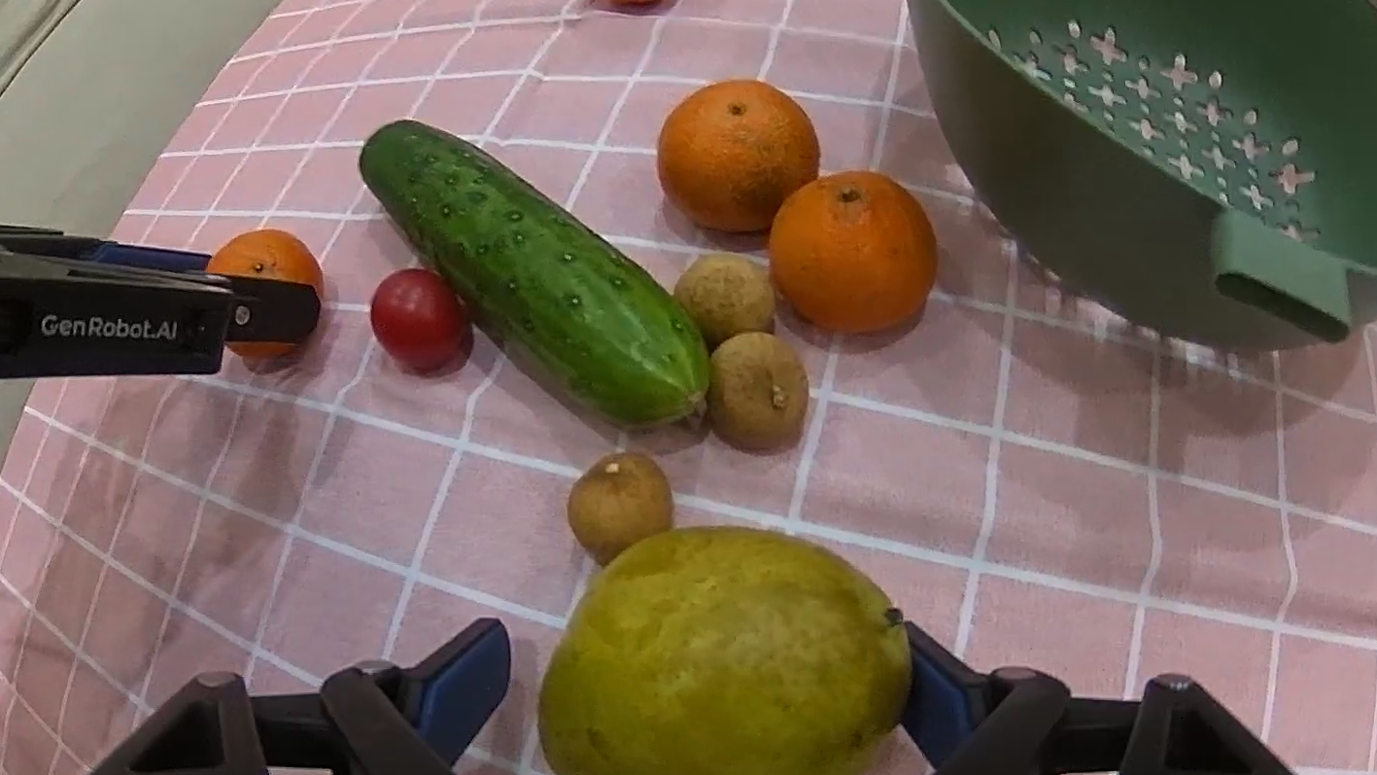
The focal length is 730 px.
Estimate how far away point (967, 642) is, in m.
0.16
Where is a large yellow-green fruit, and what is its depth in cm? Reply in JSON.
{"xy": [726, 672], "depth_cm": 9.7}
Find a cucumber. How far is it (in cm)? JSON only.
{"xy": [532, 283], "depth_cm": 17.2}
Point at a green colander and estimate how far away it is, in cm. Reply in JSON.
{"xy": [1047, 98], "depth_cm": 11.7}
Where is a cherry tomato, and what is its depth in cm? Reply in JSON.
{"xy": [417, 319], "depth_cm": 19.5}
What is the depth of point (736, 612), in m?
0.10
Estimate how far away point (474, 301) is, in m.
0.19
